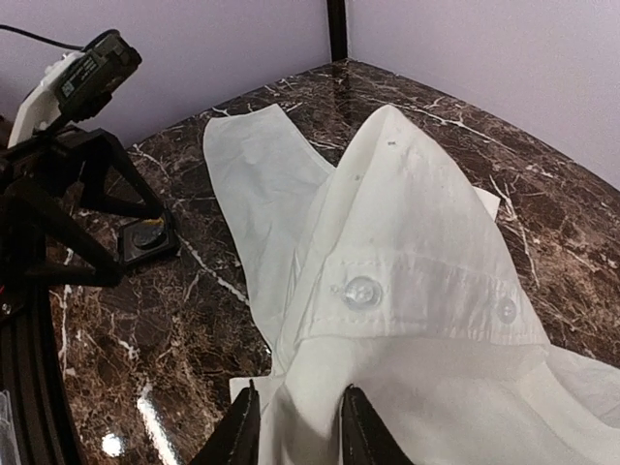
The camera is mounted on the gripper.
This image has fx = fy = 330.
Q1. Is the point at [349, 30] farther from the camera than the point at [348, 142], or is it the other way around? Answer in a sentence.
A1. Measured from the camera, the farther of the point at [349, 30] and the point at [348, 142] is the point at [349, 30].

Q2. Between the point at [229, 196] and the point at [88, 173], which is nearer the lens? Answer in a sentence.
A2. Of the point at [229, 196] and the point at [88, 173], the one nearer the lens is the point at [88, 173].

Q3. what is distance of the point at [197, 318] to the camera
Use centimeters. Answer in a sentence.
A3. The point at [197, 318] has a depth from the camera of 29cm.

Q4. What depth would a depth sensor at the camera report for the point at [540, 142]? Use centimeters. Answer in a sentence.
A4. The camera sees the point at [540, 142] at a depth of 42cm.

